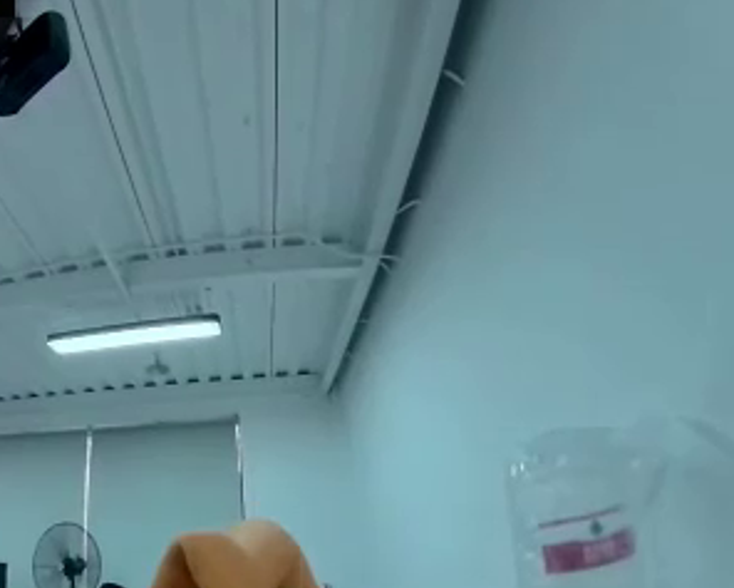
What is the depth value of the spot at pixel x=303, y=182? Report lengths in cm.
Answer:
195.8 cm
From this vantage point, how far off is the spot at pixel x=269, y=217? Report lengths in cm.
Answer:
207.8 cm
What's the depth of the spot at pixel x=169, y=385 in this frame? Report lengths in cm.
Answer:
333.6 cm
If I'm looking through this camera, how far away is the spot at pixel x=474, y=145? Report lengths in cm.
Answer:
150.2 cm
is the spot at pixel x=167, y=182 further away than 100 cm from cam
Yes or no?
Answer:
yes
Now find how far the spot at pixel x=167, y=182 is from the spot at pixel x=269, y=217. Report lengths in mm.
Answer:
567 mm
